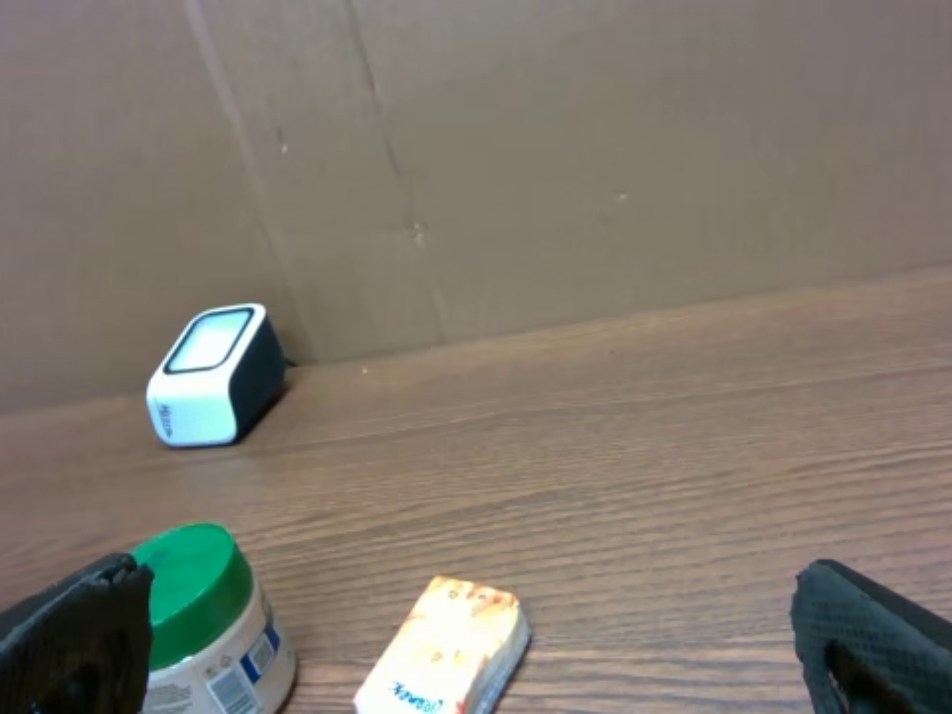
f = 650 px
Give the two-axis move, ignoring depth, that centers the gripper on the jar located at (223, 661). It needs 115 millimetres left and 164 millimetres down.
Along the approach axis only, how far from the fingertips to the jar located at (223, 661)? Close to 123 millimetres.
